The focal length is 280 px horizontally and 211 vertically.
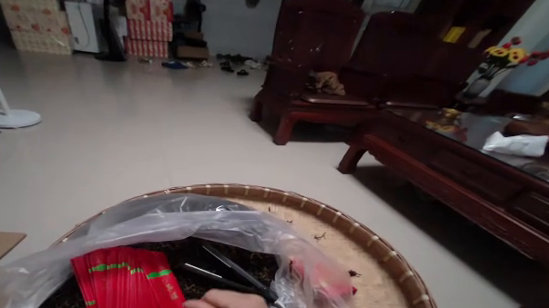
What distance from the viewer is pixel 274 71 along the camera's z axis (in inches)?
93.40

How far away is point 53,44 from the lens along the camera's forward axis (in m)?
3.490

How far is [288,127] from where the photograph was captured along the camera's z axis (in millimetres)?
2129

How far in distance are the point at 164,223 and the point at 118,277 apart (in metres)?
0.124

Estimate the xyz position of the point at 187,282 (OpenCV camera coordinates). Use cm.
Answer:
(-13.8, 27.1, 39.3)

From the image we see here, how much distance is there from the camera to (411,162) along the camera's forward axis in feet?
5.089

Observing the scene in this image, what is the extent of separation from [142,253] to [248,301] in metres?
0.221

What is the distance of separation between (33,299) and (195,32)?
556.0cm

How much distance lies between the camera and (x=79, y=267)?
0.319 metres

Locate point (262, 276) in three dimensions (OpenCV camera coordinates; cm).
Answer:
(-1.7, 26.5, 42.2)

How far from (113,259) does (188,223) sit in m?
0.135

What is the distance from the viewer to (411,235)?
1.431 meters

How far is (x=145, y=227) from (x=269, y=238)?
0.189 m

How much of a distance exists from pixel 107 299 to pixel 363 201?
148.1 cm

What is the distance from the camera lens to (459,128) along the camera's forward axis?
3.145 m

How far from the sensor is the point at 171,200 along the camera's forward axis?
48.6cm

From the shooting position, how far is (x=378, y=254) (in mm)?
599

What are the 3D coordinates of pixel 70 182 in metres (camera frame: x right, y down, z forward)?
(-0.955, 0.163, 1.200)
